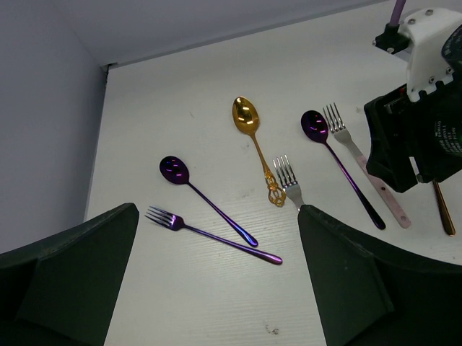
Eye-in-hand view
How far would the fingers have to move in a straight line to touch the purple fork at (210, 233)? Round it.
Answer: ~28 centimeters
